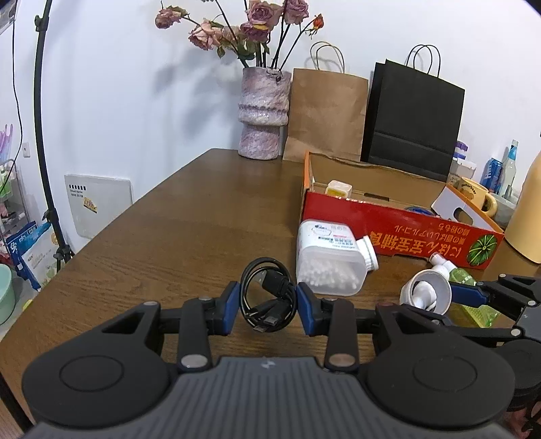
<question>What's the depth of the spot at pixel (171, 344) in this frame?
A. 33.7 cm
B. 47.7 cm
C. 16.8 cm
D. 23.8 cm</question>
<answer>C</answer>
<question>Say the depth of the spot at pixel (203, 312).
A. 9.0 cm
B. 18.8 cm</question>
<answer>A</answer>
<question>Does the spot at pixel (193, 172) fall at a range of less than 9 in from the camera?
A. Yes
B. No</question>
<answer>B</answer>
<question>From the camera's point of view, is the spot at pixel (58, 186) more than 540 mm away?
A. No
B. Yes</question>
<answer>B</answer>
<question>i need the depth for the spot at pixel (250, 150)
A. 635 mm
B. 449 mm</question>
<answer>A</answer>
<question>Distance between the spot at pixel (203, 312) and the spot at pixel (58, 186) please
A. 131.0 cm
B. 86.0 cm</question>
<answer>A</answer>
